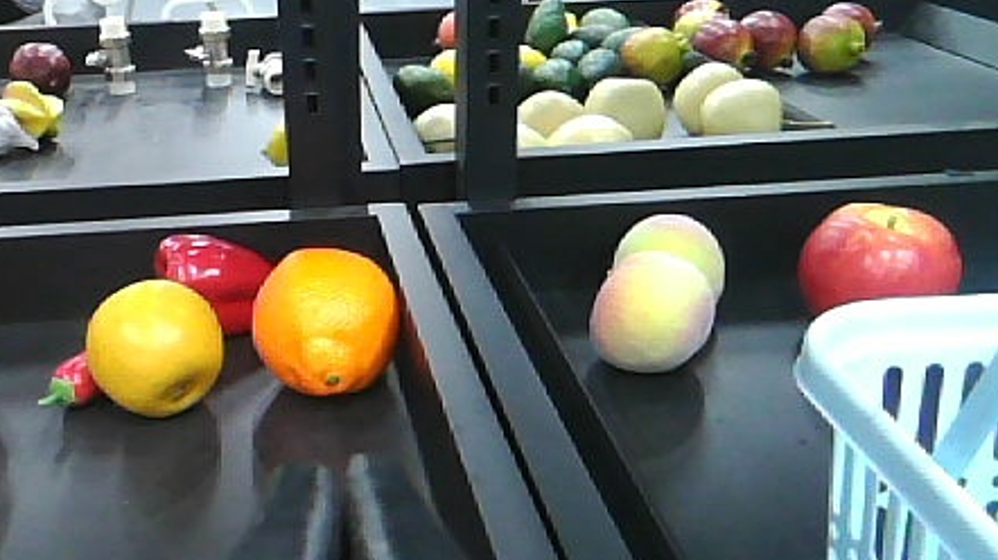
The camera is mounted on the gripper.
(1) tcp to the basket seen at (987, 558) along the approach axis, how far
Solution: 15.5 centimetres
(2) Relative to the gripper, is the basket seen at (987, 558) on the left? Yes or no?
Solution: no
